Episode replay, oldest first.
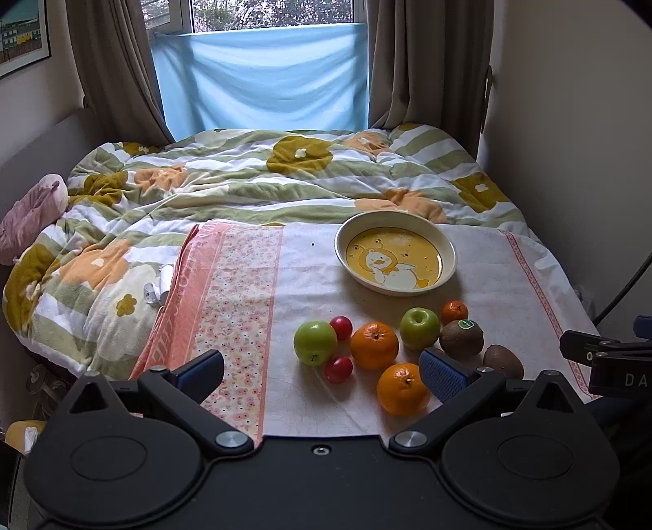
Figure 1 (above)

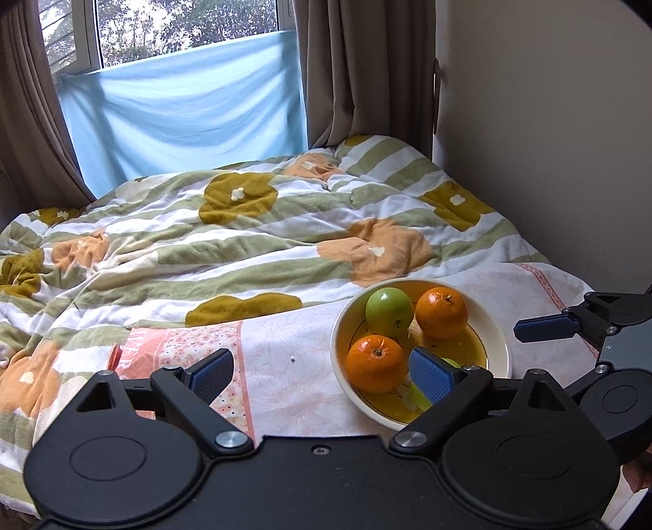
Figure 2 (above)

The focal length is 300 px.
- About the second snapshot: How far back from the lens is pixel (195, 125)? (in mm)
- About 1187 millimeters.
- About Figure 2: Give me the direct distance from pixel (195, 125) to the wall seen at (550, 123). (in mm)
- Just about 1431 millimeters.
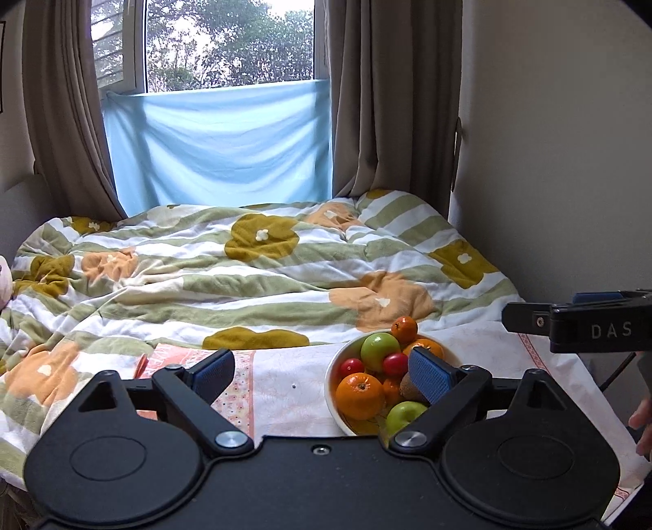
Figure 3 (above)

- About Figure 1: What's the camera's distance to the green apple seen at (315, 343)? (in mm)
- The green apple seen at (315, 343) sits about 345 millimeters away.
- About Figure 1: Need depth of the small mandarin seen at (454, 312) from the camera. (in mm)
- It's roughly 386 millimeters from the lens.
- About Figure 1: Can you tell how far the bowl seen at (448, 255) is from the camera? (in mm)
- Roughly 469 millimeters.
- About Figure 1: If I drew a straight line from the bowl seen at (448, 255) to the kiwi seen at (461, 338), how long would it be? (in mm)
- About 172 millimeters.
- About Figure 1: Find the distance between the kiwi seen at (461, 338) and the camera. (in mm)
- Depth: 345 millimeters.
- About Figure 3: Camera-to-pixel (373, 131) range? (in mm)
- Roughly 1135 millimeters.
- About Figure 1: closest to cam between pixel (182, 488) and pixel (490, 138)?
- Pixel (182, 488), I think.
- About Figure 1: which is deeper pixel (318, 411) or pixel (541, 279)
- My answer is pixel (541, 279).
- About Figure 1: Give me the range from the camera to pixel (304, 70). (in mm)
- Estimated at 1304 millimeters.
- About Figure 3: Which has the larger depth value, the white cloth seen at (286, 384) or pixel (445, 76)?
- Pixel (445, 76) sits farther back.
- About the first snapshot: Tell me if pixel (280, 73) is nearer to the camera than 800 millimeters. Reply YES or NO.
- NO
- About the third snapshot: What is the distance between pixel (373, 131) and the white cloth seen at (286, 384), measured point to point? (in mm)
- Just about 1093 millimeters.
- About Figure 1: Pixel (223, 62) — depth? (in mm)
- I'd say 1228 millimeters.
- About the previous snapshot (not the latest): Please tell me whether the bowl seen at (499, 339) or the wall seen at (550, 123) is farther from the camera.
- That's the wall.
